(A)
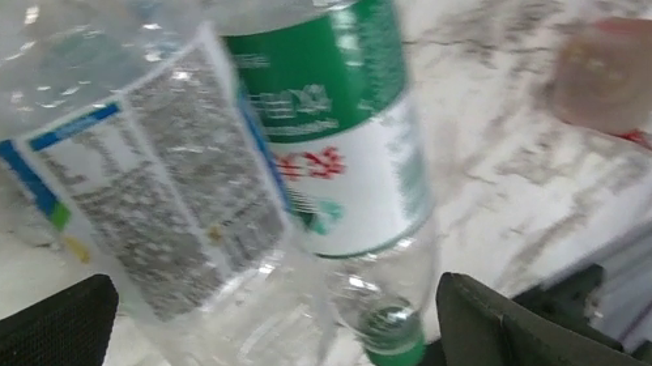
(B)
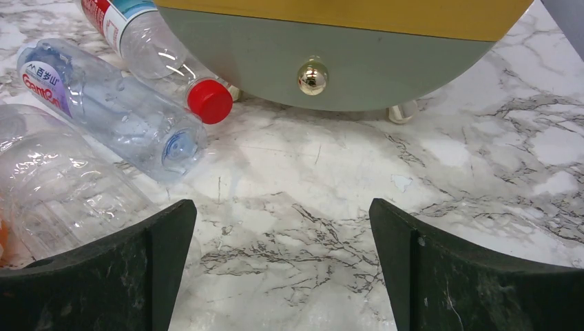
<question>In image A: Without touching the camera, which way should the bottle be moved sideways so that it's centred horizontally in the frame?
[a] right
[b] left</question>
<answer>a</answer>
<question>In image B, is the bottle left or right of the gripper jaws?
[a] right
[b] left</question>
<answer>b</answer>
